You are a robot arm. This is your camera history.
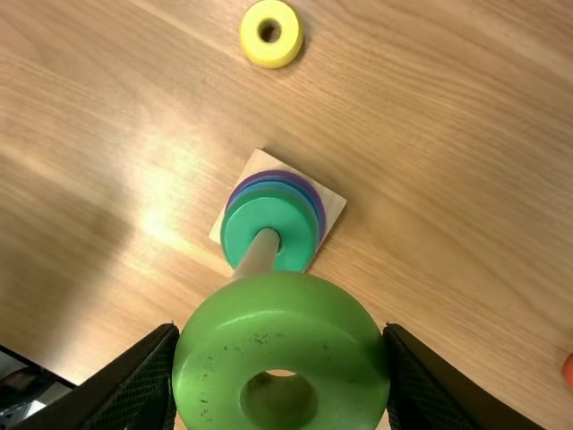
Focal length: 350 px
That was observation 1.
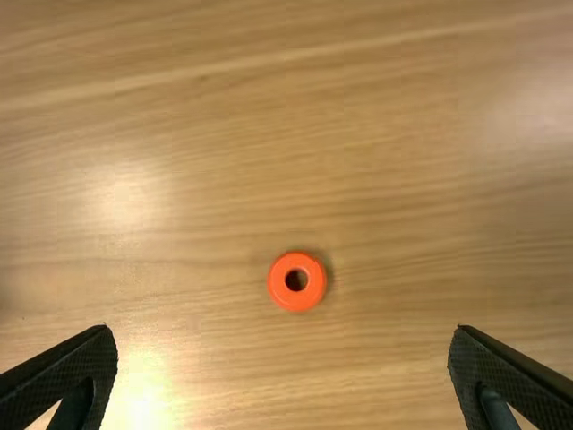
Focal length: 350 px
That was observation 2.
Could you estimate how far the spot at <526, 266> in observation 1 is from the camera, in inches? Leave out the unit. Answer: 11.6
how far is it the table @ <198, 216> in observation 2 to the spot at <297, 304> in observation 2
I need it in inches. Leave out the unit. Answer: 4.2
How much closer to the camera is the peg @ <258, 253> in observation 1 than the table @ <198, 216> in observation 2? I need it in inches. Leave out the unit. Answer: 4.9
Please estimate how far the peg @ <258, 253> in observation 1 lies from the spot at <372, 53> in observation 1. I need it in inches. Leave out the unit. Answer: 8.0
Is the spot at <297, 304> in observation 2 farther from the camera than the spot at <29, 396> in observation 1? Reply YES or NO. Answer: NO.
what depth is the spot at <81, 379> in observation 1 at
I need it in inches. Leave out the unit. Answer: 13.2
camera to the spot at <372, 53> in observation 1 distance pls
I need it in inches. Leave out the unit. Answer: 10.8
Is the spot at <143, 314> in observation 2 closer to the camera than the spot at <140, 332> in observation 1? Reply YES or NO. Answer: YES.
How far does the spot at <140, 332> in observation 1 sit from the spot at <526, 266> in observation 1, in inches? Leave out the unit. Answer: 13.8
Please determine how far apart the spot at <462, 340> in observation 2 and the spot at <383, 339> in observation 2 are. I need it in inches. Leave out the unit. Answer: 7.0
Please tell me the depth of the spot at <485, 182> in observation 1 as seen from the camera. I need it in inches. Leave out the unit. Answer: 11.3
